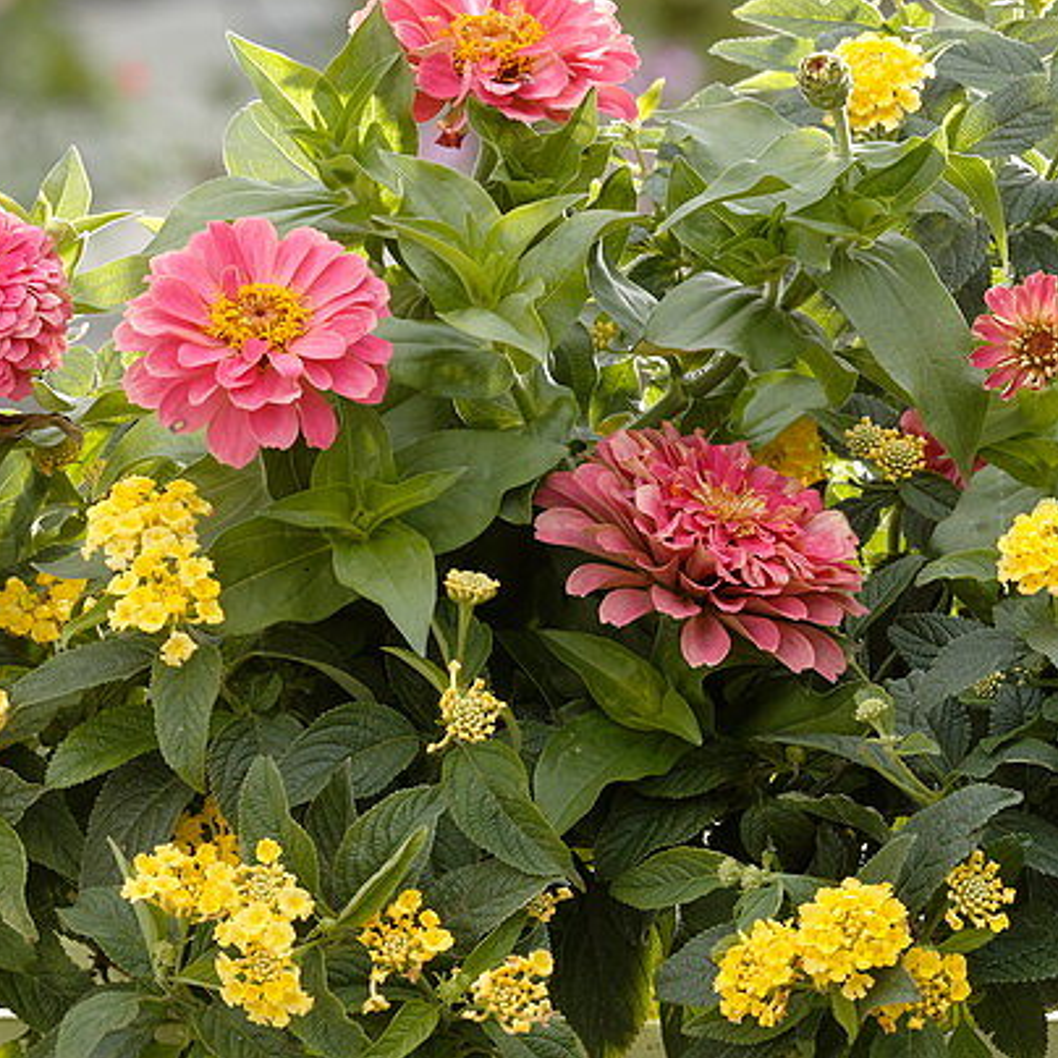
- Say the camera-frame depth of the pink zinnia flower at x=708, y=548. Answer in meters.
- about 1.120 m
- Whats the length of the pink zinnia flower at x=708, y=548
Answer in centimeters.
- about 8.4 cm
